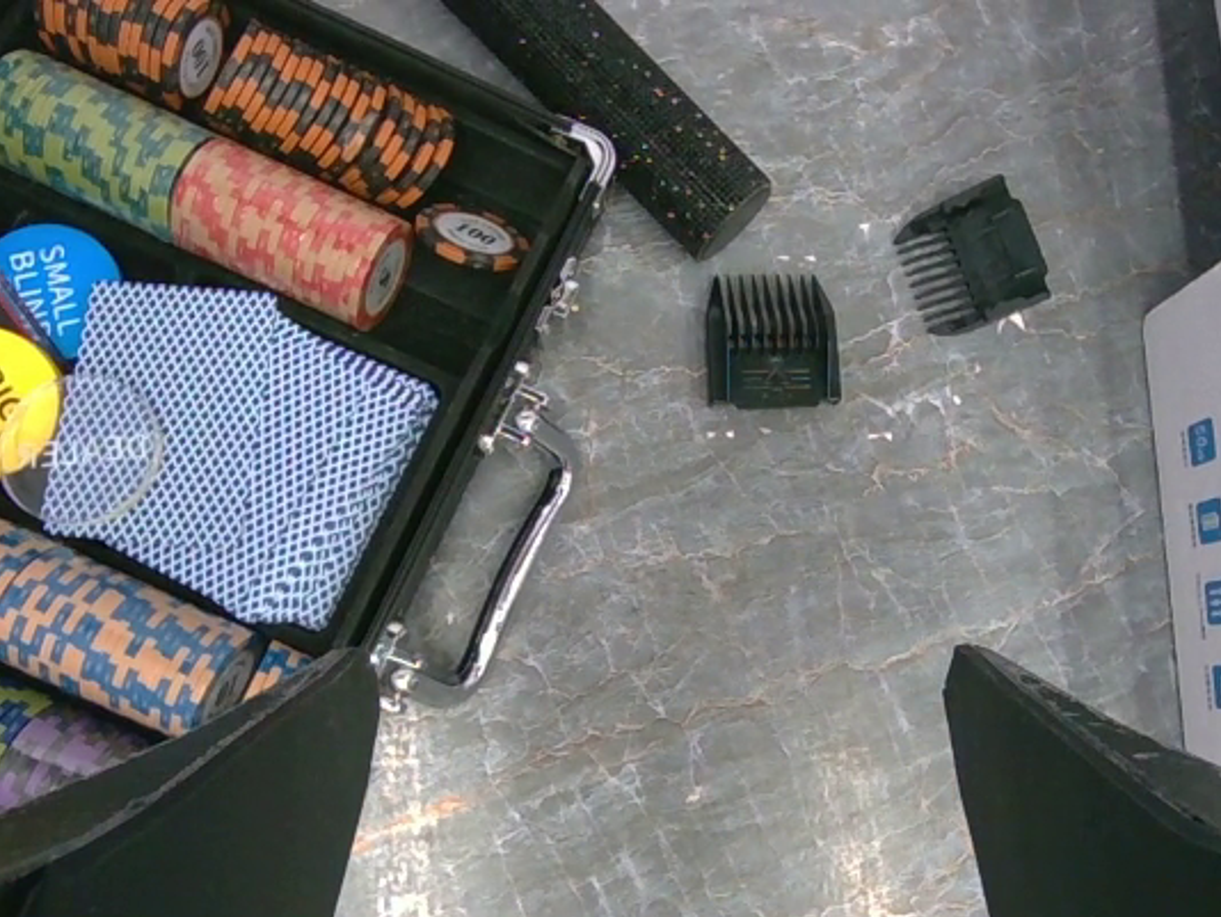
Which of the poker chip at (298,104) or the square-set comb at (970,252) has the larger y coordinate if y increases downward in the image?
the square-set comb

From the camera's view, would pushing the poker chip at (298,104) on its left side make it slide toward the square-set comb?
yes

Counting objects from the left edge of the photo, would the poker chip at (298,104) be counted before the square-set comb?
yes

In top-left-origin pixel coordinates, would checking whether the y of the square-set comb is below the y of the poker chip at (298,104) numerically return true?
no

